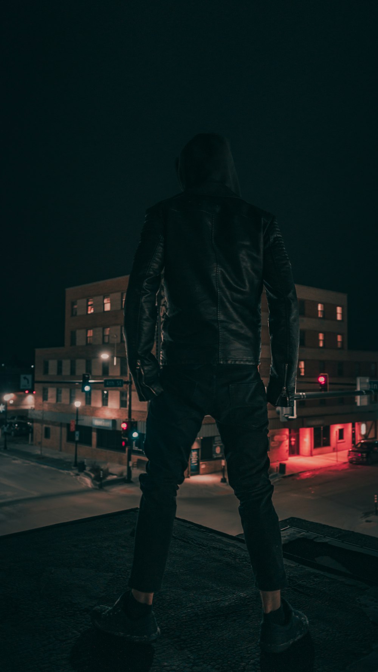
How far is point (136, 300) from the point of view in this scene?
3.04 m

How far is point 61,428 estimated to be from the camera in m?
45.2

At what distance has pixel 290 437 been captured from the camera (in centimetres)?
4312

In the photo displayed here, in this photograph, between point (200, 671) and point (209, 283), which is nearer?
point (200, 671)

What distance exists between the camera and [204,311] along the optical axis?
309cm

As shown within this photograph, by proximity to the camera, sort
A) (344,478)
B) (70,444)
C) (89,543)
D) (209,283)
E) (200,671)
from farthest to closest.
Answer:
(70,444) → (344,478) → (89,543) → (209,283) → (200,671)

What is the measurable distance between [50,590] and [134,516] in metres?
2.20

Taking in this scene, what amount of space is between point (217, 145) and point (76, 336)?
4159 centimetres

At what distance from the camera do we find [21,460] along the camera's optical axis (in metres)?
40.3

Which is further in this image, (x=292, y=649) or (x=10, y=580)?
(x=10, y=580)

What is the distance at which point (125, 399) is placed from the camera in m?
37.9

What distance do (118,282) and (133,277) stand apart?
121 feet

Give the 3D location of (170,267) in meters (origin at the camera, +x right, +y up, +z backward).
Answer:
(-0.13, 0.48, -3.20)

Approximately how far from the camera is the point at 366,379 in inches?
801

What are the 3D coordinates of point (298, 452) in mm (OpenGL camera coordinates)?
(10477, -11149, -43906)

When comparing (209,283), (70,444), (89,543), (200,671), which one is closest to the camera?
(200,671)

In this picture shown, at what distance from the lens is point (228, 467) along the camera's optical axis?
3.09 metres

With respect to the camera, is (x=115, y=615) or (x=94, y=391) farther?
(x=94, y=391)

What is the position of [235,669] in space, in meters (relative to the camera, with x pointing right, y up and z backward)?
(0.26, -1.82, -2.50)

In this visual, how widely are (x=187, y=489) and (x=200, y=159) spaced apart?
2969 cm

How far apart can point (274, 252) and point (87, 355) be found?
40.0m

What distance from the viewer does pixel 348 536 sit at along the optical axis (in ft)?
23.5

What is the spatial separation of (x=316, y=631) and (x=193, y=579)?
1.12m
